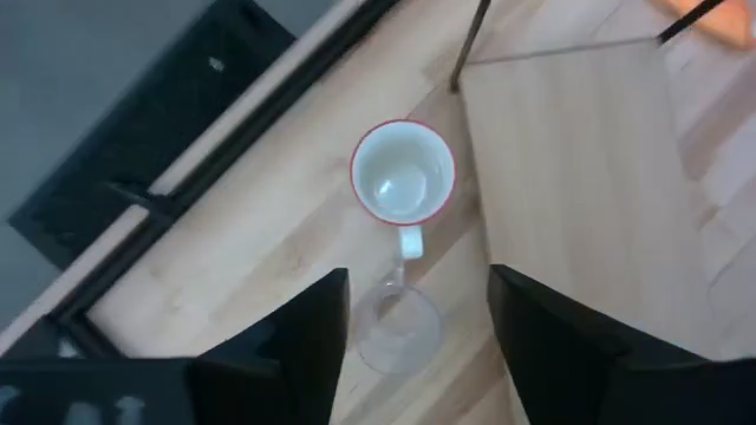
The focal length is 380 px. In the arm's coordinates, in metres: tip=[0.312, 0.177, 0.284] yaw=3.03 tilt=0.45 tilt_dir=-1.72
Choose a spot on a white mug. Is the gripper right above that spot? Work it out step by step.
White mug: at (403, 158)
Where the gripper would land: (388, 264)
Gap right in the picture ≈ 0.010 m
Gap up in the picture ≈ 0.086 m
Picture right, in the arm's axes = (cos(yaw), sin(yaw)) = (cos(3.03), sin(3.03)) = (-0.994, 0.111)
Picture up, in the arm's axes = (-sin(yaw), cos(yaw)) = (-0.111, -0.994)
Move = gap right * picture right + gap up * picture up = 0.010 * (-0.994, 0.111) + 0.086 * (-0.111, -0.994) = (-0.019, -0.084) m
Target = tip + move = (0.312, 0.177) + (-0.019, -0.084) = (0.293, 0.093) m
Length of the move = sqrt((-0.019)^2 + (-0.084)^2) = 0.086 m
Lined up (within 0.02 m)? 0.086 >= 0.02, so no
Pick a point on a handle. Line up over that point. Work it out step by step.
Handle: at (410, 234)
Where the gripper would land: (388, 264)
Gap right in the picture ≈ 0.015 m
Gap up in the picture ≈ 0.026 m
Picture right, in the arm's axes = (cos(yaw), sin(yaw)) = (cos(3.03), sin(3.03)) = (-0.994, 0.111)
Picture up, in the arm's axes = (-sin(yaw), cos(yaw)) = (-0.111, -0.994)
Move = gap right * picture right + gap up * picture up = 0.015 * (-0.994, 0.111) + 0.026 * (-0.111, -0.994) = (-0.018, -0.024) m
Target = tip + move = (0.312, 0.177) + (-0.018, -0.024) = (0.294, 0.153) m
Length of the move = sqrt((-0.018)^2 + (-0.024)^2) = 0.030 m
Lined up before moving (within 0.02 m)? 0.030 >= 0.02, so no
